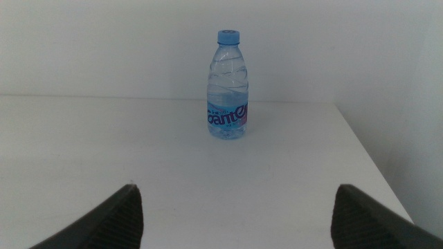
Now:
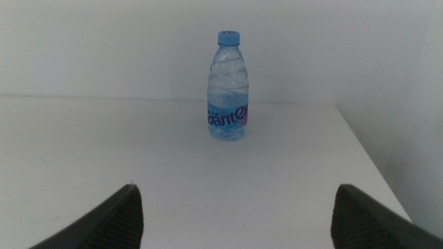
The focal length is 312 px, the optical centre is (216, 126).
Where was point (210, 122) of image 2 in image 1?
[210, 121]
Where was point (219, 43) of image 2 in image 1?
[218, 42]
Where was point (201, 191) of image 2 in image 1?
[201, 191]
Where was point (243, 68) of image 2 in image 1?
[243, 67]
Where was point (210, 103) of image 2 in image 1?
[209, 102]
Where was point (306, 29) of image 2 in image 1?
[307, 28]
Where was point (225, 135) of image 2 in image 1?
[225, 134]
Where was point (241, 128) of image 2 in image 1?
[241, 127]
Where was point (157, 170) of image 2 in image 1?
[157, 169]
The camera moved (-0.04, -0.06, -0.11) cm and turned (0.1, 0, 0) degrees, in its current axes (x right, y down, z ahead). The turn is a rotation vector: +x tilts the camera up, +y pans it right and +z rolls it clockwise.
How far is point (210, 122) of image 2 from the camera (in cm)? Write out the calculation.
Same point in image 1: (210, 121)
Lens distortion: small
Corrected for the turn = (210, 121) rotated by (-0.1, 0, 0) degrees = (210, 122)
Shift in x = 210 − 210 = 0 px, too small to triangulate
Estimated depth ≈ 51.0 cm
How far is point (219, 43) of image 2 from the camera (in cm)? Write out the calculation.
Same point in image 1: (218, 42)
Lens distortion: small
Corrected for the turn = (218, 42) rotated by (-0.1, 0, 0) degrees = (218, 43)
Shift in x = 218 − 219 = -1 px, too small to triangulate
Estimated depth ≈ 46.6 cm
